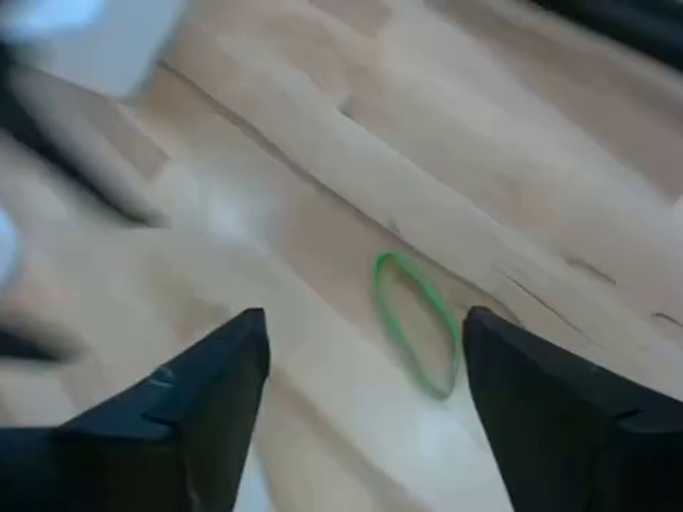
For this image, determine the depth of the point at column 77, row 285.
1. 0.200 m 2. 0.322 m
2. 0.322 m
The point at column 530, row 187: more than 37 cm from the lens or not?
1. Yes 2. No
2. No
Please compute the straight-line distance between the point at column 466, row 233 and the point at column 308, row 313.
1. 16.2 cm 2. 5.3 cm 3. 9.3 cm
3. 9.3 cm
